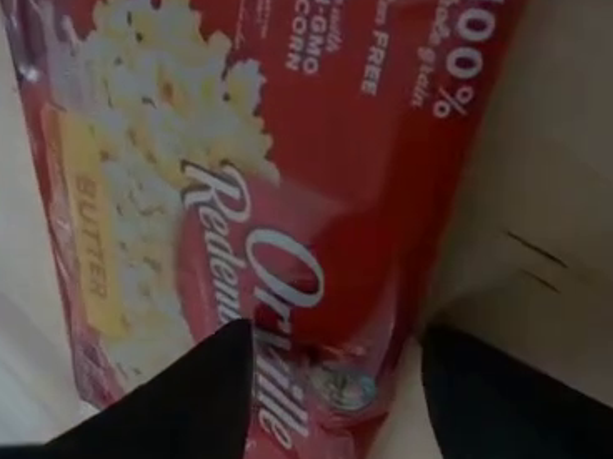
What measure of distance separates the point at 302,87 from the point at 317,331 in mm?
45

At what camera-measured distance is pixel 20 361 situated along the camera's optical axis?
0.217m

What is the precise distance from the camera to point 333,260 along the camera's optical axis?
0.092 metres

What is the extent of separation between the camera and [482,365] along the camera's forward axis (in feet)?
0.268

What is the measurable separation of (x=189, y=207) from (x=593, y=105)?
71mm

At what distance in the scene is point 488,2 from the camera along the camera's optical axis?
6.6cm

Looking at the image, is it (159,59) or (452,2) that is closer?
(452,2)

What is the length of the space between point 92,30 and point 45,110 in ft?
0.090

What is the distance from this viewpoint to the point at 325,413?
110mm

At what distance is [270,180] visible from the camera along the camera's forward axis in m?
0.092

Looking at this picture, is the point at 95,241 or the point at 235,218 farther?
the point at 95,241

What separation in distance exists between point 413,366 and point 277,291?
0.035 meters

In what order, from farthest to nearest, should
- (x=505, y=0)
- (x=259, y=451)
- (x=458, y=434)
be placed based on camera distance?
(x=259, y=451), (x=458, y=434), (x=505, y=0)

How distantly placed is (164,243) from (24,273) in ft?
0.319

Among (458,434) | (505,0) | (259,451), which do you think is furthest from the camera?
(259,451)

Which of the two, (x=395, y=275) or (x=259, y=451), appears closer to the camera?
(x=395, y=275)

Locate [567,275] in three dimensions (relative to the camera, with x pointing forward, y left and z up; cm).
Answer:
(9.0, -4.3, -0.8)

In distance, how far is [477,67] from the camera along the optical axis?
0.232ft

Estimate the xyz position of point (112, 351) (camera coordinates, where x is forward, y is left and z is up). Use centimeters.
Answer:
(14.8, 5.4, -3.4)

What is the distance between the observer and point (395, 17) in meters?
0.072

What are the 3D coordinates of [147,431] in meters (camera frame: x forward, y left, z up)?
(0.060, 0.018, -0.023)

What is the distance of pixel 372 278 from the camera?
0.296 ft

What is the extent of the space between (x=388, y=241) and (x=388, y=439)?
0.064m
